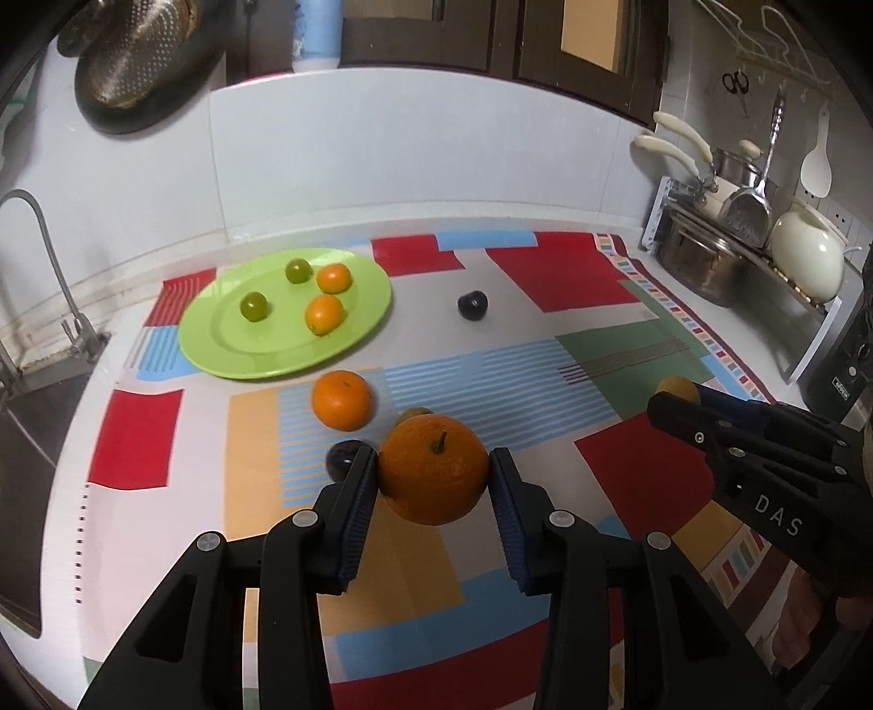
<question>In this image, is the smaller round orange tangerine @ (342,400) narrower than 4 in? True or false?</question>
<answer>True.</answer>
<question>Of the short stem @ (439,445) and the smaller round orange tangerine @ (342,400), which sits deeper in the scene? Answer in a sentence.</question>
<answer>That would be the smaller round orange tangerine.</answer>
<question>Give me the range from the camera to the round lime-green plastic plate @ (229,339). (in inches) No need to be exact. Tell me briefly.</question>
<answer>11 in from the camera.</answer>
